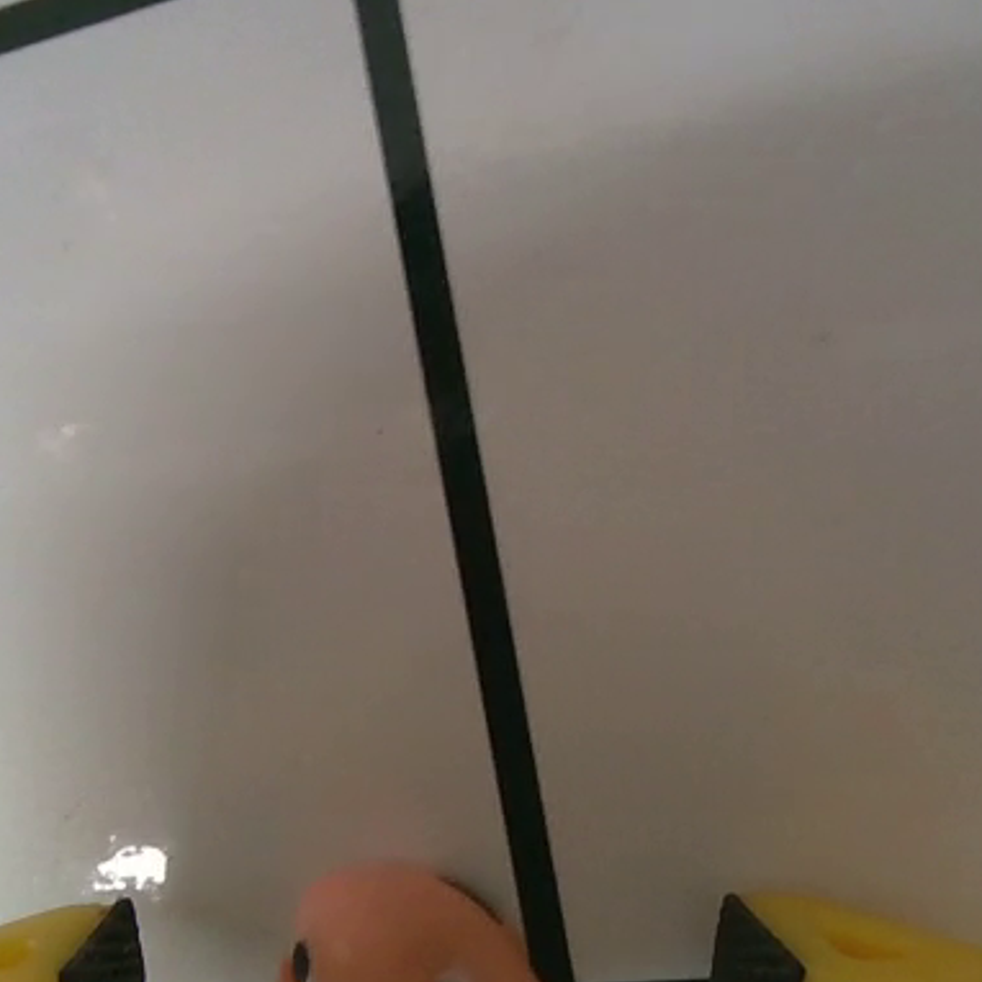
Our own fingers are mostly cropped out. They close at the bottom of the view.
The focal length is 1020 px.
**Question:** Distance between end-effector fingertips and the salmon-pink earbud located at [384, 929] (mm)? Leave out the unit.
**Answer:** 4

